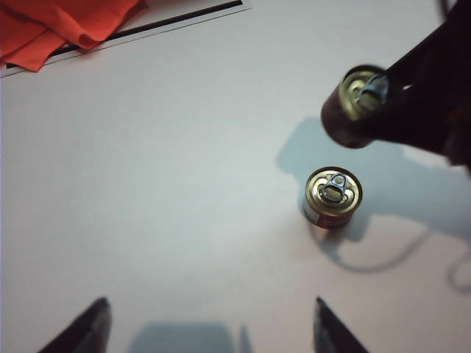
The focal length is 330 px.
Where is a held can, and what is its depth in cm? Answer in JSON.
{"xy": [353, 103], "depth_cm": 24.0}
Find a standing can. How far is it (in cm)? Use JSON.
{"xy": [333, 195], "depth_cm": 29.7}
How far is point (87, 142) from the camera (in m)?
0.421
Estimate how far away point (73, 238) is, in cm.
35.9
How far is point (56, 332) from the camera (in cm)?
31.3
